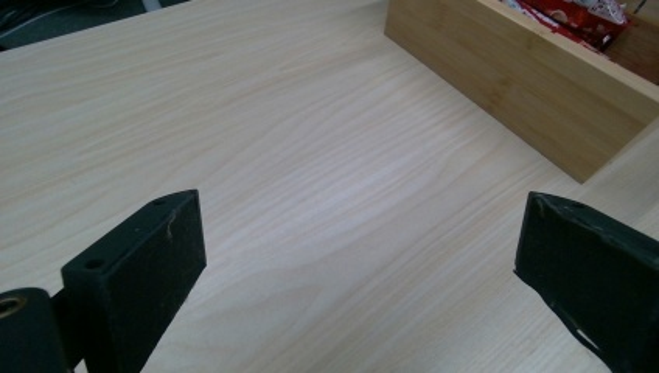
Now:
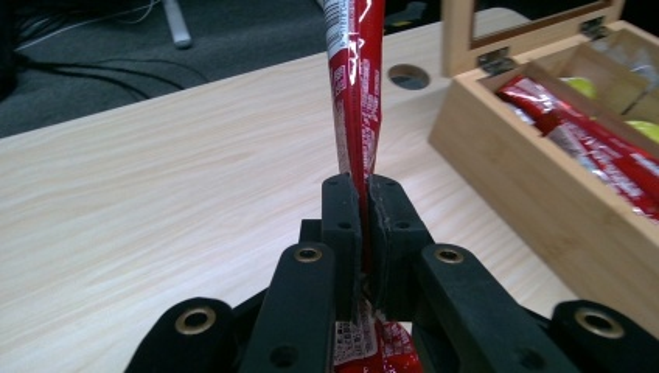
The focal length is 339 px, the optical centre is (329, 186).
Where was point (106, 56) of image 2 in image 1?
hidden
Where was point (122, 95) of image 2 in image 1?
hidden
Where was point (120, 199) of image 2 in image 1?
[101, 94]
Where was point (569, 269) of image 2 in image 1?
[508, 110]
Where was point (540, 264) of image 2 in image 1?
[485, 115]
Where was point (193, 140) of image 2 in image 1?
[165, 47]
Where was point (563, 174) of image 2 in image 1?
[491, 15]
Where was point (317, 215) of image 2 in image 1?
[283, 92]
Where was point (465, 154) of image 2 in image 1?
[415, 32]
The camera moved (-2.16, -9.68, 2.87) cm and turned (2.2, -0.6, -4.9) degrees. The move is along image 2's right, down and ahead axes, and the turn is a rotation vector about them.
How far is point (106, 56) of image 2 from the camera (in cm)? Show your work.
In image 1: hidden, so can't triangulate
Depth by eye ≈ 148.3 cm
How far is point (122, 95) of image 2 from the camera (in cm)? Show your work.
In image 1: hidden, so can't triangulate
Depth by eye ≈ 133.2 cm
